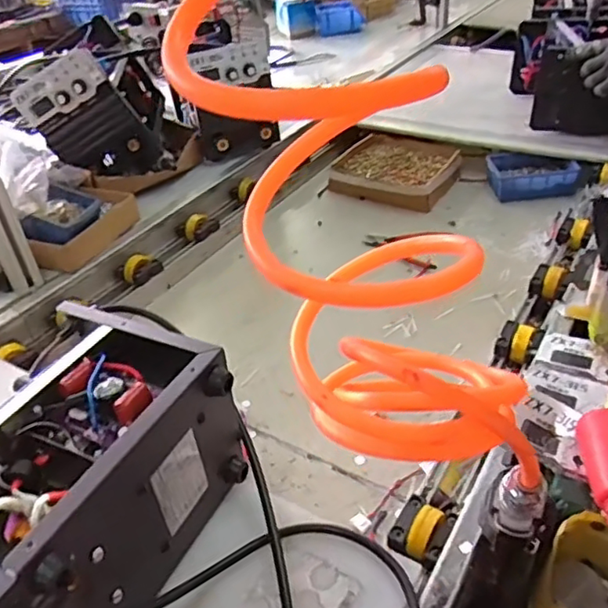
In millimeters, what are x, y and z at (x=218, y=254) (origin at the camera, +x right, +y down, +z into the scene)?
(-140, -81, 980)

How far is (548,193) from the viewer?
1.089 metres

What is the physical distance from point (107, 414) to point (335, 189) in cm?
79.0

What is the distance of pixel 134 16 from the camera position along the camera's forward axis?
124.5 cm

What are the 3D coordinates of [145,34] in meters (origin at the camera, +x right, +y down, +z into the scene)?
(-0.331, -0.563, 1.249)

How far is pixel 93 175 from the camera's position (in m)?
0.985

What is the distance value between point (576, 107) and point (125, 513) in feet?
3.400

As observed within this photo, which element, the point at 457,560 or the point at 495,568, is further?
the point at 495,568

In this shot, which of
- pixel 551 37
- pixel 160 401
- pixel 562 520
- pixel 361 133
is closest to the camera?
pixel 160 401

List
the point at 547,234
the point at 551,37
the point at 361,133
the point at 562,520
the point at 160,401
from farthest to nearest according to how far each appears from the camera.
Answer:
the point at 361,133 > the point at 551,37 > the point at 547,234 > the point at 562,520 > the point at 160,401

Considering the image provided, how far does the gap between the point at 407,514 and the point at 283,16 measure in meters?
1.639

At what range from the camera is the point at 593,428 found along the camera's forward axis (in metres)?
0.518

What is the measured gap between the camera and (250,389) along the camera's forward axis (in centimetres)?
75.1

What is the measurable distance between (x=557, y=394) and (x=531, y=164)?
0.644 meters

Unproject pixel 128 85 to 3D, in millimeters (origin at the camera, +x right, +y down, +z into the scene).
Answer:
(-302, -376, 1033)

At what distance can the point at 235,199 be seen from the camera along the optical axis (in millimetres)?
1085

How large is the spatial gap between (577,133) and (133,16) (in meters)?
0.923

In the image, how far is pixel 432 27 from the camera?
1733 mm

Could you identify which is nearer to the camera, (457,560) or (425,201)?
(457,560)

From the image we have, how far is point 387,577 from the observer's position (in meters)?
0.472

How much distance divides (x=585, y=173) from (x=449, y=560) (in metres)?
0.832

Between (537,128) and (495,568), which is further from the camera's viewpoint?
(537,128)

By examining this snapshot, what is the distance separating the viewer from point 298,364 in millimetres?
260
